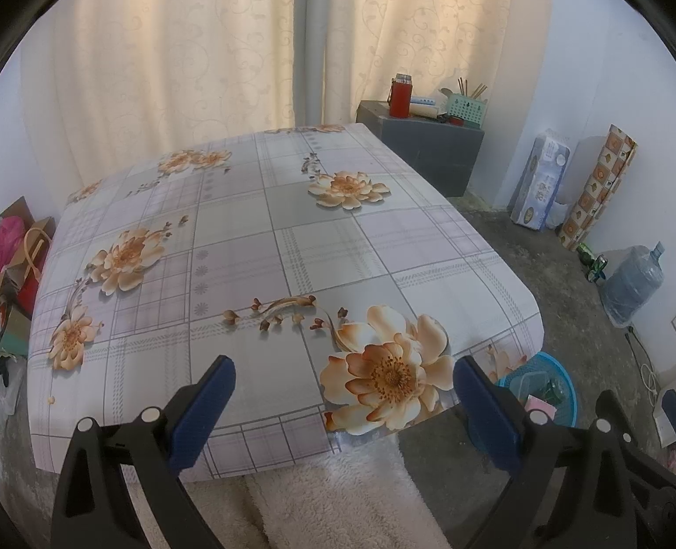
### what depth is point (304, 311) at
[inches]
8.9 inches

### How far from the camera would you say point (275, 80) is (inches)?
32.9 inches

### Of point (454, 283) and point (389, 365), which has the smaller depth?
Point (389, 365)

